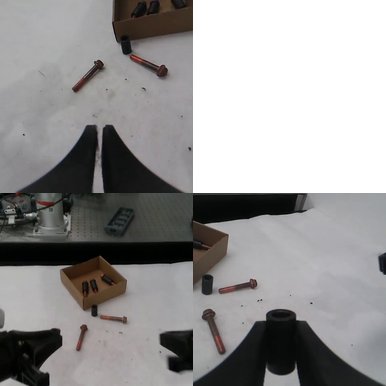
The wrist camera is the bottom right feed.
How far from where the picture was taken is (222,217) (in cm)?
60.6

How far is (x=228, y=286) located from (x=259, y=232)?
0.255m

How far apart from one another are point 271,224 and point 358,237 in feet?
1.152

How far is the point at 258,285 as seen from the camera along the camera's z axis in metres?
0.399

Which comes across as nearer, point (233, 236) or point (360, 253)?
point (233, 236)

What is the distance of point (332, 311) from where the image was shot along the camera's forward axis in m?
0.406

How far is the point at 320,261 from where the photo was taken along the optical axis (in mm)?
545

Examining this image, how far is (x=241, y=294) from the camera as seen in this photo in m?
0.366

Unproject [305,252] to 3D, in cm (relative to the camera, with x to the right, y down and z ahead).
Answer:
(4.5, -10.4, 56.1)

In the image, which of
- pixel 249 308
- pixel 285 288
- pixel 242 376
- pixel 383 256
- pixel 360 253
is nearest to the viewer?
pixel 242 376

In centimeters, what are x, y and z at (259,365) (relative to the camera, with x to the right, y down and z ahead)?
(-1.3, 3.2, 8.6)

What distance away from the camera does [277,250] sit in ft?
1.724

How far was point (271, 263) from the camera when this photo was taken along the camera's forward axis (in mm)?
471

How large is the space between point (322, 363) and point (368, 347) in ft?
1.060

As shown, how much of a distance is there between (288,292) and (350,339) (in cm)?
14.2

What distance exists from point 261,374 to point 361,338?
1.041 feet

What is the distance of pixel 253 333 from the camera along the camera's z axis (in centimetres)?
9.7

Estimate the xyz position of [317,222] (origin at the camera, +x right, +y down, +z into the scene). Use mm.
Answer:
(107, -261, 771)

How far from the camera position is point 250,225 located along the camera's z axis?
59.2 cm

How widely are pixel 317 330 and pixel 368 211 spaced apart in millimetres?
575

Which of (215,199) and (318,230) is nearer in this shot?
(215,199)

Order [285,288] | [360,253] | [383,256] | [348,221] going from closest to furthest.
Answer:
[383,256] < [285,288] < [360,253] < [348,221]
